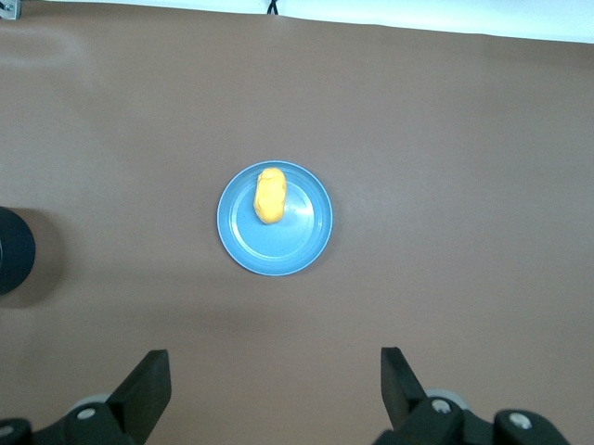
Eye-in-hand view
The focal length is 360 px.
how far the yellow potato seen at (271,190) from the plate seen at (277,249)
Answer:
The plate seen at (277,249) lies at a distance from the yellow potato seen at (271,190) of about 4.4 inches.
Check the length of the yellow potato seen at (271,190).
Answer:
The actual length of the yellow potato seen at (271,190) is close to 3.6 inches.
the yellow potato seen at (271,190), width
Answer:
The yellow potato seen at (271,190) has a width of 1.9 inches.
will need to grip the plate seen at (277,249), how wide is it
Answer:
The plate seen at (277,249) measures 7.7 inches across.
What is the distance between the camera and the plate seen at (277,249)?
Answer:
From the viewpoint of this photo, the plate seen at (277,249) is 24.9 inches away.
